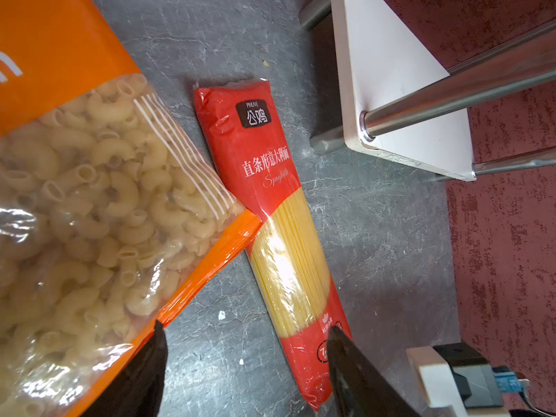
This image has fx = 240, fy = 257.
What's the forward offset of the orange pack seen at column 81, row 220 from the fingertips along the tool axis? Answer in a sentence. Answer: Along the tool axis, the orange pack seen at column 81, row 220 sits beyond the tool tip by 0.042 meters.
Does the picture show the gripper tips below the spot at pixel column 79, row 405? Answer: No.
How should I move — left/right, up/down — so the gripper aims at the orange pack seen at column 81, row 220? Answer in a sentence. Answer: The horizontal and vertical correction to target the orange pack seen at column 81, row 220 is 0.082 meters to the left and 0.029 meters up.
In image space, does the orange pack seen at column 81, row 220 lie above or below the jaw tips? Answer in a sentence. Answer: The orange pack seen at column 81, row 220 appears above the jaw tips in the photo.
